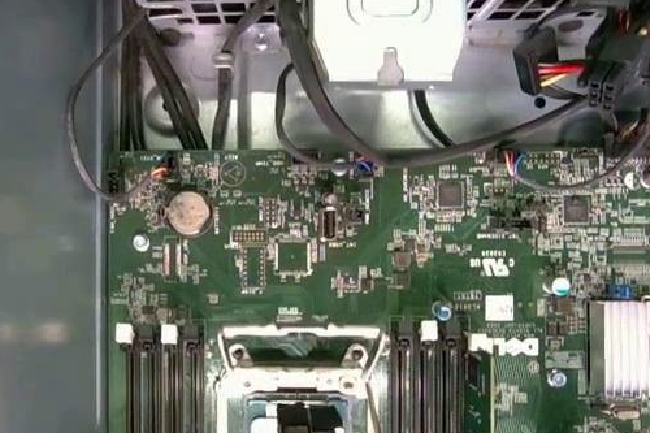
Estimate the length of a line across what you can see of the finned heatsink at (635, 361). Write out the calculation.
True span ≈ 4.3 cm
Edges: (635, 302), (635, 397)
Span in pixels = 397 − 302 = 95 px
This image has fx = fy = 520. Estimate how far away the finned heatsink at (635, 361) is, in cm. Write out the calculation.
Depth = focal length × true span ÷ span in pixels = 520 × 4.3 ÷ 95 = 23.5 cm
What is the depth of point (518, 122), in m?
0.25
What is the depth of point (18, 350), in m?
0.17
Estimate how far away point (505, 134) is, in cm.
22.8
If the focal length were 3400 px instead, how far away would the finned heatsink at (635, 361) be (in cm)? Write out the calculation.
Depth = focal length × true span ÷ span in pixels = 3400 × 4.3 ÷ 95 = 153.9 cm
